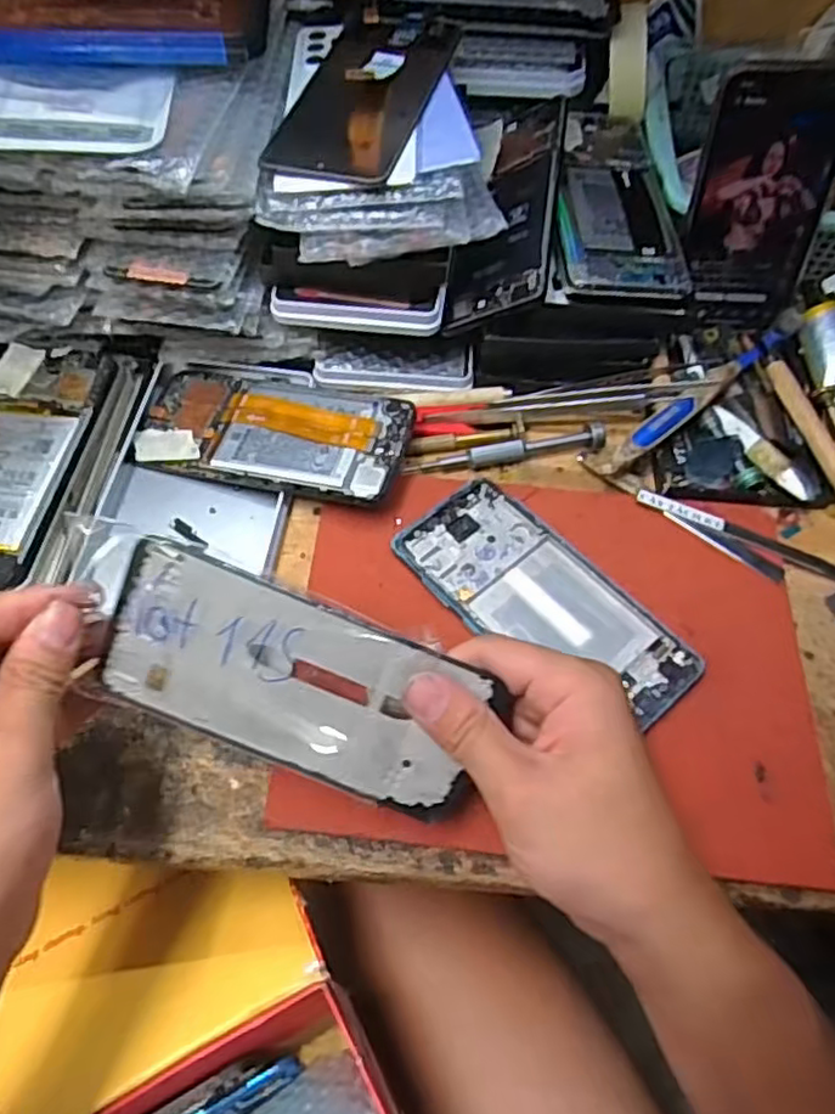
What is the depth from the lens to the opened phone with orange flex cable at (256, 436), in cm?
44.9
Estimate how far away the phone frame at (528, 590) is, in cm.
39.7
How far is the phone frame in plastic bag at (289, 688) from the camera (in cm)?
31.0
